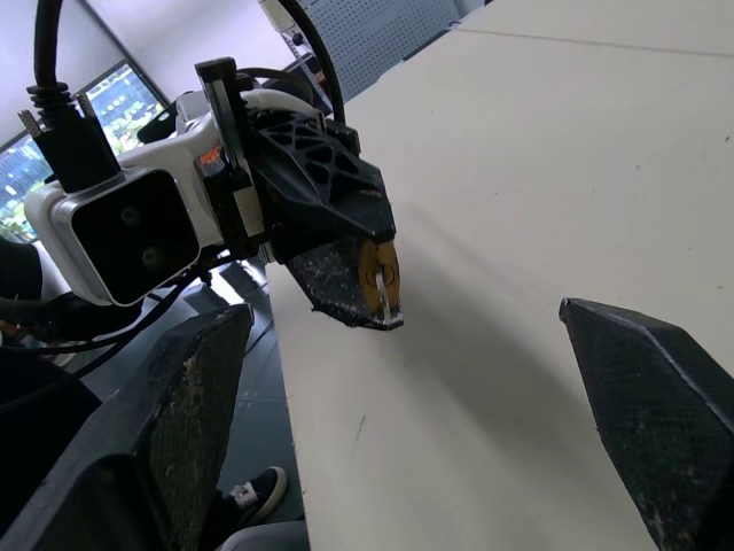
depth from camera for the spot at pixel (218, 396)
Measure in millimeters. It's about 80 millimeters away.
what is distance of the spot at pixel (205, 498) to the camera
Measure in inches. Roughly 2.9 inches.
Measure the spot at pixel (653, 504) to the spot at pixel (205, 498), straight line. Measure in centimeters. It comes to 7.2 centimeters.
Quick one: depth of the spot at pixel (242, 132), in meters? Roughly 0.161 meters from the viewpoint.
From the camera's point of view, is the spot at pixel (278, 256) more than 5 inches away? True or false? True
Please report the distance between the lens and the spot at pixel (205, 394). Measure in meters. I'd say 0.075 meters.
